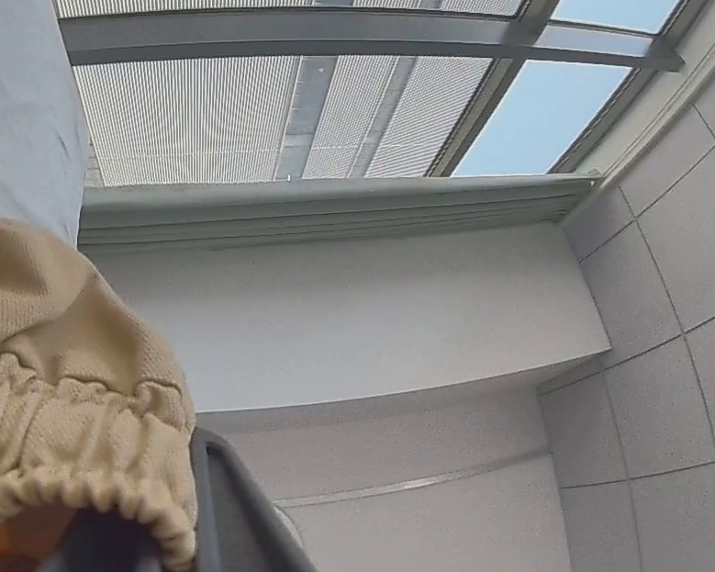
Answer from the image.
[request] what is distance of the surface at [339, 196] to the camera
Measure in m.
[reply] 2.100 metres
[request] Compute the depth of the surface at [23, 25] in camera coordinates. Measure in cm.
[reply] 69.5 centimetres
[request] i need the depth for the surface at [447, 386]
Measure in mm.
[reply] 2422 millimetres
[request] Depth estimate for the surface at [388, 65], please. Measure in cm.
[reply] 164.2 centimetres
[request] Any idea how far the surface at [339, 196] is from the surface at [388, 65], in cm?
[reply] 63.3 centimetres
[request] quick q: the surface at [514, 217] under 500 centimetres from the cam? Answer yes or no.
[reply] yes
